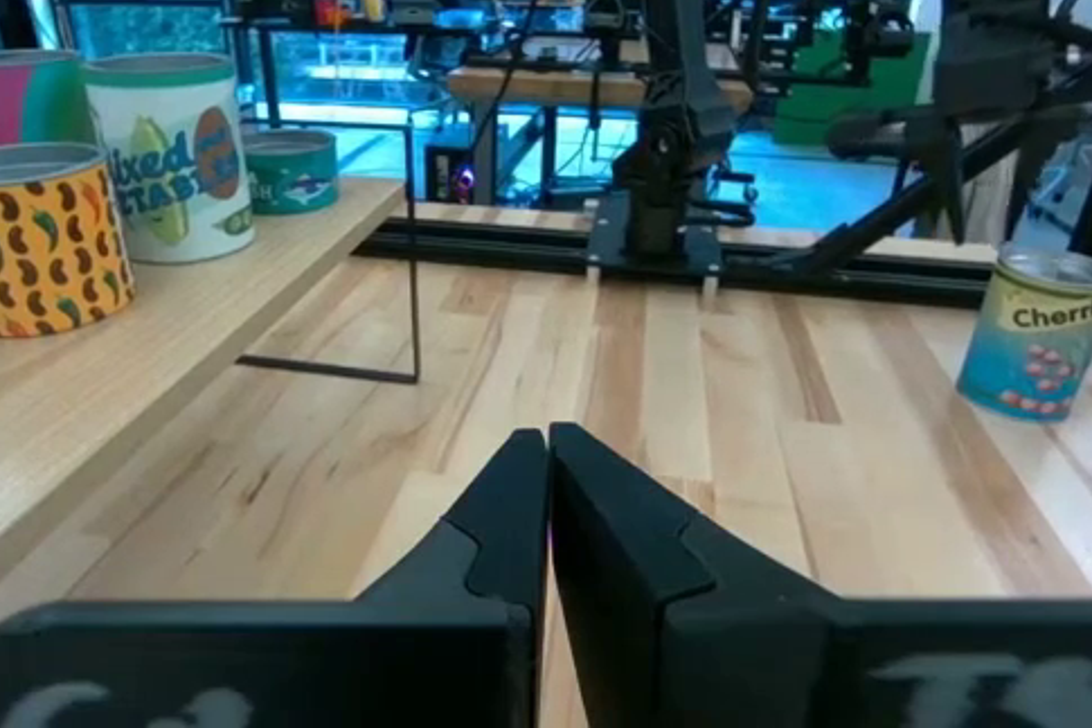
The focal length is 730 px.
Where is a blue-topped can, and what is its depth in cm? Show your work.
Location: (1050, 298)
Opposite edges: (1012, 415), (1066, 253)
Span in the image = √((1066 - 1012)² + (415 - 253)²) = 171 px
Actual span ≈ 11.0 cm
Distance from the camera = focal length · actual span / span in the image = 730 · 11.0 / 171 = 47.0 cm
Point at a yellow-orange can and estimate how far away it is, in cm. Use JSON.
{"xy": [14, 197], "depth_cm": 24.4}
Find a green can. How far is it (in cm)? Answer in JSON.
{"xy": [291, 156], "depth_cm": 38.4}
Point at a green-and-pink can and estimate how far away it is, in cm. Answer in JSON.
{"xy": [10, 93], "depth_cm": 31.3}
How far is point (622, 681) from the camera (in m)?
0.07
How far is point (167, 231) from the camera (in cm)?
32.2
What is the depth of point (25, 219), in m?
0.25
